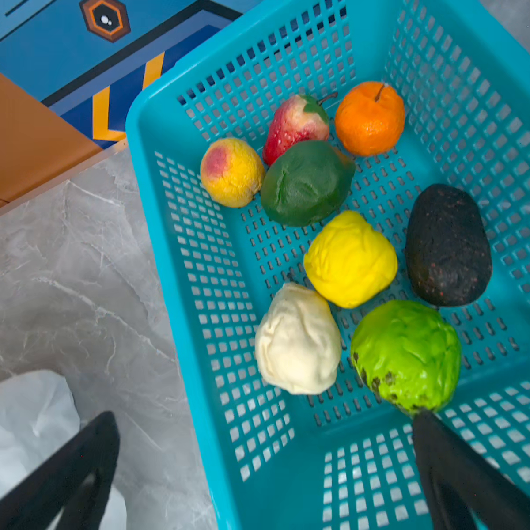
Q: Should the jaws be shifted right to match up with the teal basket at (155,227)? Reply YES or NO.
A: NO
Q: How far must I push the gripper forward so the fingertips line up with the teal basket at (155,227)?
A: 15.4 centimetres
